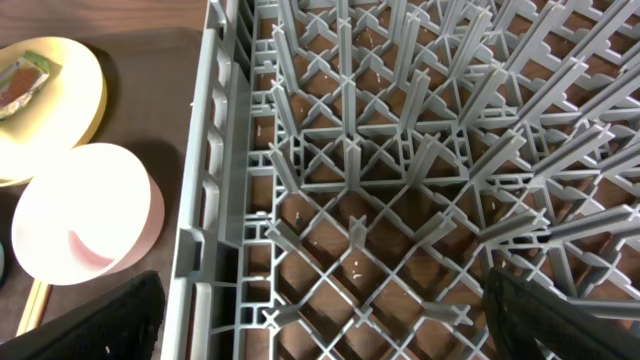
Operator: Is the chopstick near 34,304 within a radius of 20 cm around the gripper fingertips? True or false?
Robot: false
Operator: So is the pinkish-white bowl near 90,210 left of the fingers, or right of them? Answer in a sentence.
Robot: Relative to the gripper, the pinkish-white bowl near 90,210 is on the left.
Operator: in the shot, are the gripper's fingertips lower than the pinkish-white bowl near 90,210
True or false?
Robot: True.
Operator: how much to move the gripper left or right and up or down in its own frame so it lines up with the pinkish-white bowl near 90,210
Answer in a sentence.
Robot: The in-plane displacement from the gripper axis to the pinkish-white bowl near 90,210 amounts to 21.7 cm left and 8.4 cm down.
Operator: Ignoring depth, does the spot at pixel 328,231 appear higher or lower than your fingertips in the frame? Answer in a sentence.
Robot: In the frame, the spot at pixel 328,231 appears higher than the fingertips.
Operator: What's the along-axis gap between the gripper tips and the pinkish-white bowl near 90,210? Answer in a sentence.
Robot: The fingertips would draw level with the pinkish-white bowl near 90,210 after a forward move of 19.3 cm.
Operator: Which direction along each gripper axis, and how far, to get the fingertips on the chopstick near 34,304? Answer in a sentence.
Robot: In the end effector's own frame, reaching the chopstick near 34,304 takes a move of 25.3 cm left, 15.1 cm down and 14.1 cm forward.
